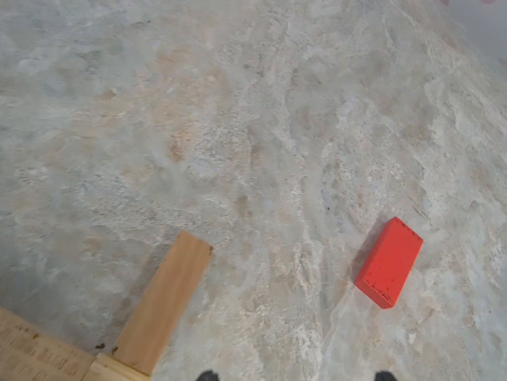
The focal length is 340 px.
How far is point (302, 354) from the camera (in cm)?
22.6
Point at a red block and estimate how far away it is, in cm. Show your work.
Pixel: (387, 268)
Edges: (371, 298), (410, 228)
Apparent span = √((410 - 371)² + (298 - 228)²) = 80 px
Physical span ≈ 6.2 cm
Depth = focal length × physical span / apparent span = 340 × 6.2 / 80 = 26.4 cm
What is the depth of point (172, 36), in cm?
28.2
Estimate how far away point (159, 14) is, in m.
0.28
